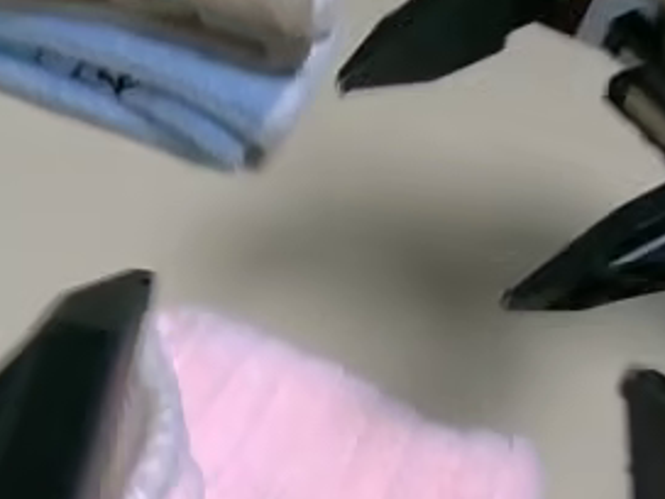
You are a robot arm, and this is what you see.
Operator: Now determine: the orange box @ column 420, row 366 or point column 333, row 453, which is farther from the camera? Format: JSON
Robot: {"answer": null}
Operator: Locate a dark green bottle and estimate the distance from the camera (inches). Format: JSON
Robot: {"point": null, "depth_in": null}
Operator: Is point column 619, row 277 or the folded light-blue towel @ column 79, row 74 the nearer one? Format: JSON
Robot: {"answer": "point column 619, row 277"}
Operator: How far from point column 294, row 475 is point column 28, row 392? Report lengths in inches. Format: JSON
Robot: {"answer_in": 6.6}
